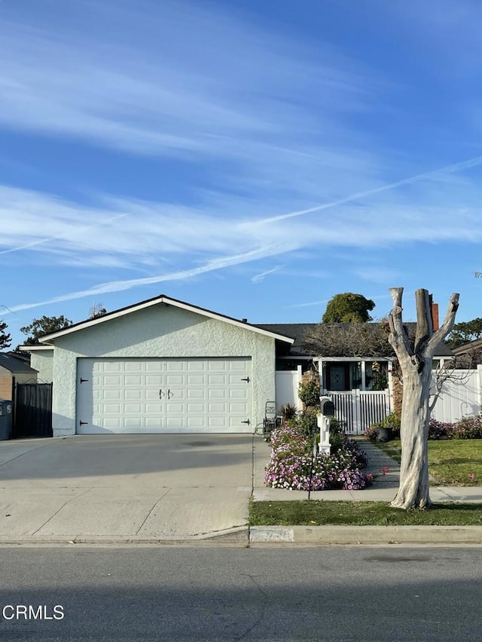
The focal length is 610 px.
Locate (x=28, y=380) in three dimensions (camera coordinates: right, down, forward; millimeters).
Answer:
(-7705, 2162, 22344)

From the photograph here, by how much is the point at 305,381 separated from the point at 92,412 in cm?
643

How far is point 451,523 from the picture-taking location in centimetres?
794

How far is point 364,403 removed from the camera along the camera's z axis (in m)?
17.9

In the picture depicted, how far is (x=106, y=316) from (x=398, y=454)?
9371mm

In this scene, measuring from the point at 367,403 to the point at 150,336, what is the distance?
6.75 meters

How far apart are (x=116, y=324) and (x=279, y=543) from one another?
1212cm

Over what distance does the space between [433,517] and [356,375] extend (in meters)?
16.2

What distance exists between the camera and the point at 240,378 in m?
18.6

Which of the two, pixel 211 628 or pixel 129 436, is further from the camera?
pixel 129 436

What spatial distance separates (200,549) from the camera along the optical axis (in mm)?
7465

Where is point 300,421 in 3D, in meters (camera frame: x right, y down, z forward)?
(1.34, 2.23, 13.71)

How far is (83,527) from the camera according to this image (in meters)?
8.38

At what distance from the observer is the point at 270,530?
7879 mm

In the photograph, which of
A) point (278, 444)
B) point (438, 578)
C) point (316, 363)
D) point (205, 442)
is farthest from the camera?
point (316, 363)

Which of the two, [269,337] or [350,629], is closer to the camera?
[350,629]

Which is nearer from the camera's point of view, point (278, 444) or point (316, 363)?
point (278, 444)

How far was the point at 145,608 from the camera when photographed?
5.18 meters

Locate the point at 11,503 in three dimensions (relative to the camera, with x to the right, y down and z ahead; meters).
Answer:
(-3.60, 2.87, 9.64)

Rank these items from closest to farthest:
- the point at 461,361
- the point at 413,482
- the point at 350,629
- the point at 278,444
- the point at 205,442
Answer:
1. the point at 350,629
2. the point at 413,482
3. the point at 278,444
4. the point at 205,442
5. the point at 461,361

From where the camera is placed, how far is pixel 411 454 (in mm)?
8742

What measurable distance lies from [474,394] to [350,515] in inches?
432

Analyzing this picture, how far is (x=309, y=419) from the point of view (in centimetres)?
1334
